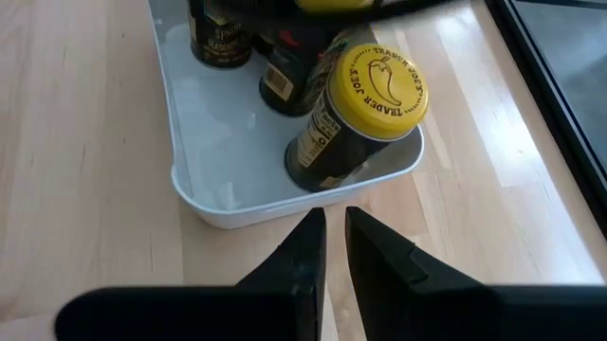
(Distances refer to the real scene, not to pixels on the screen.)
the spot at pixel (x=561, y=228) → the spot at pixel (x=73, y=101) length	43.3 centimeters.
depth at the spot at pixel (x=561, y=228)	29.3 centimeters.
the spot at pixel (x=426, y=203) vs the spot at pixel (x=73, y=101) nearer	The spot at pixel (x=73, y=101).
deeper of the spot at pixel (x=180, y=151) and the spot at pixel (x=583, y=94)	The spot at pixel (x=583, y=94).
